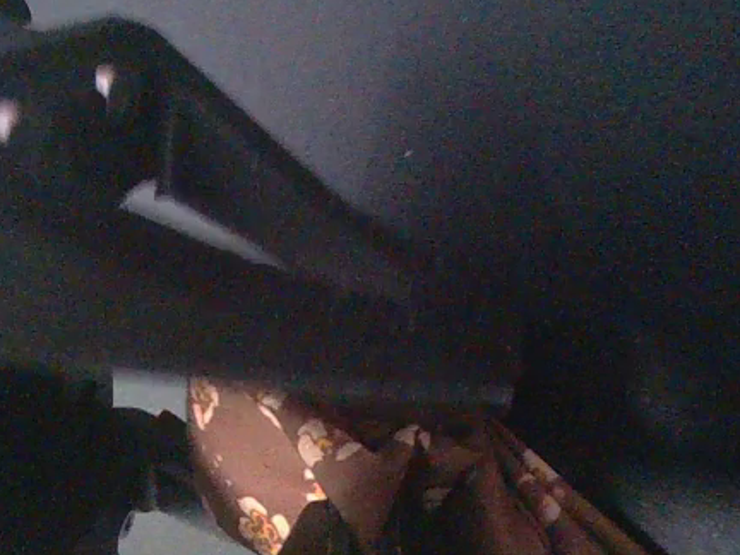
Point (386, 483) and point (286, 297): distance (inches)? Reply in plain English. The segment joining point (386, 483) and point (286, 297) has a length of 1.1 inches.
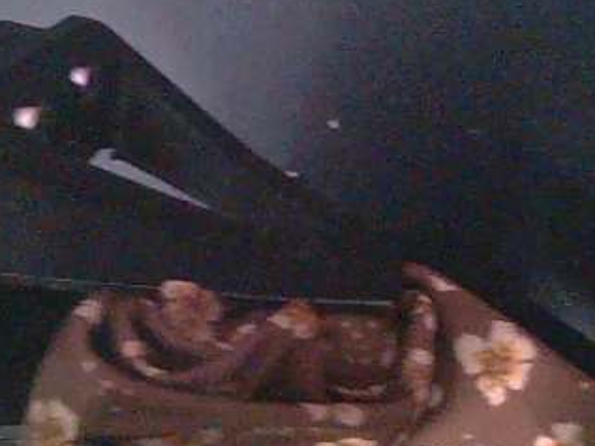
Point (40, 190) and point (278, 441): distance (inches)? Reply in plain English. The segment joining point (40, 190) and point (278, 441) has a length of 2.0 inches.
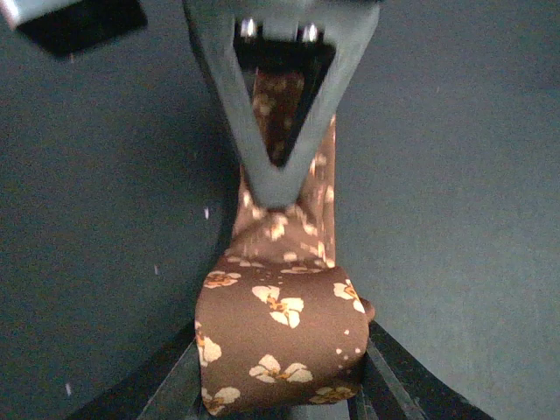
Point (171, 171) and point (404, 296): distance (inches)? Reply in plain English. The segment joining point (171, 171) and point (404, 296) has a length of 4.7 inches.
